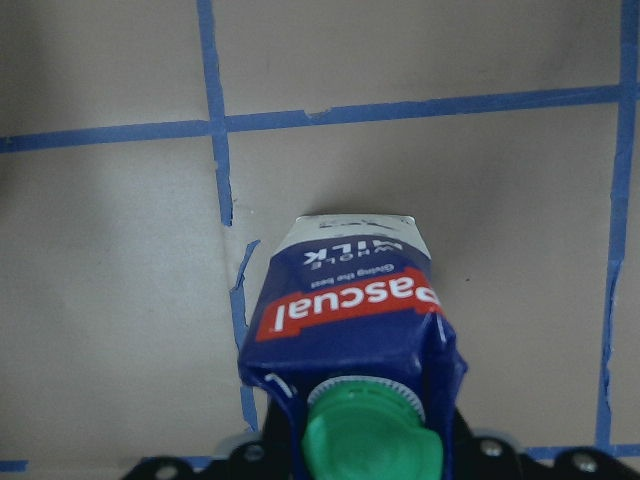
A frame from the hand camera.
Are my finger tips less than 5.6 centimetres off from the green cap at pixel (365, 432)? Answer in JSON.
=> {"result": true}
